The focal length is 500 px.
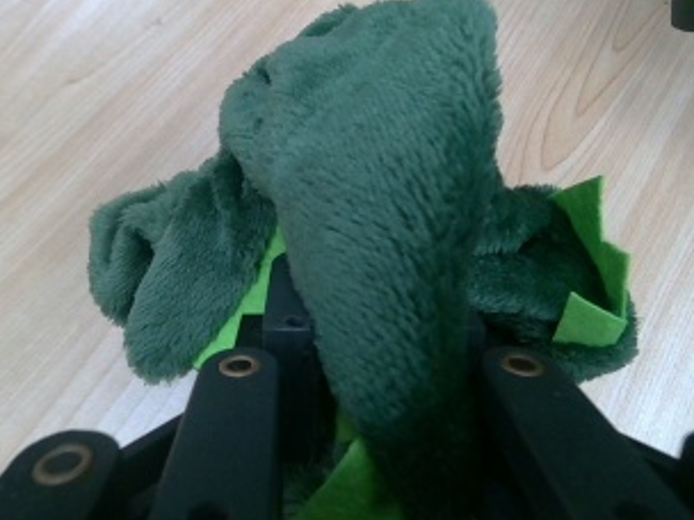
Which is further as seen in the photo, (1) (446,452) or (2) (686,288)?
(2) (686,288)

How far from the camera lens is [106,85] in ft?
0.789

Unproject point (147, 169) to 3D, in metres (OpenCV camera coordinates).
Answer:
(-0.097, -0.044, 0.231)

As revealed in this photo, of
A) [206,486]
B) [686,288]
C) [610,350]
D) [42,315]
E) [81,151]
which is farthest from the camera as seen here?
[686,288]

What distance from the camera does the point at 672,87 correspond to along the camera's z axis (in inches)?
11.05

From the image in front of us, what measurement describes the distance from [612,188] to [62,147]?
27.3 centimetres

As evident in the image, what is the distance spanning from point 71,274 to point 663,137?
30.2cm

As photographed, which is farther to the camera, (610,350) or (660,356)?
(660,356)

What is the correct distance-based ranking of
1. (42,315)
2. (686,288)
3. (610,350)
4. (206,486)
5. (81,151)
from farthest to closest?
(686,288)
(81,151)
(42,315)
(610,350)
(206,486)

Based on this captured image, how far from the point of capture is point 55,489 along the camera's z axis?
5.1 centimetres

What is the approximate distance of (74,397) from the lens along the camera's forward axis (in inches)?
7.90

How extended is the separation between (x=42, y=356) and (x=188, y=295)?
0.152m

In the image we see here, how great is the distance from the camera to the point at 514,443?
2.45 inches

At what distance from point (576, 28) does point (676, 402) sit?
19.9 centimetres

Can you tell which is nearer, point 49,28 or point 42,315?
point 42,315

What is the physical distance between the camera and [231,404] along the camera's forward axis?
6.4 centimetres

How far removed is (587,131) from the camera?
10.51 inches

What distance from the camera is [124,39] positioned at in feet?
0.815

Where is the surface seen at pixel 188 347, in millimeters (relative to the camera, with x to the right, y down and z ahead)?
(-32, 18, 96)

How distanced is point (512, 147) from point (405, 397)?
0.717 feet

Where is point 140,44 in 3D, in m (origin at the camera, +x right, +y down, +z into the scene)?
(-0.108, -0.113, 0.249)

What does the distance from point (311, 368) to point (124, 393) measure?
0.158 metres

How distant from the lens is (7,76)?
23.5cm
